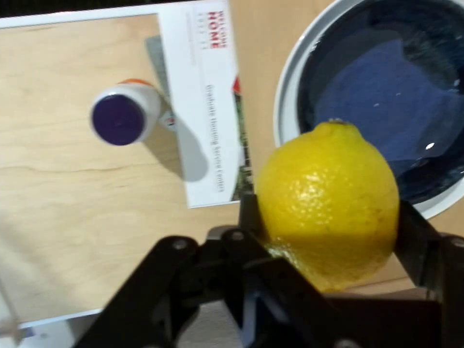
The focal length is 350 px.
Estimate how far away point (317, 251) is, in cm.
14.6
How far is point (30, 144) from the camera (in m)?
0.370
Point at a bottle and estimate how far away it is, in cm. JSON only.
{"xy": [130, 107], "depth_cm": 27.5}
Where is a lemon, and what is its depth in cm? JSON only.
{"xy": [325, 182], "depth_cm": 14.5}
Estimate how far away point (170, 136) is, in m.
0.392
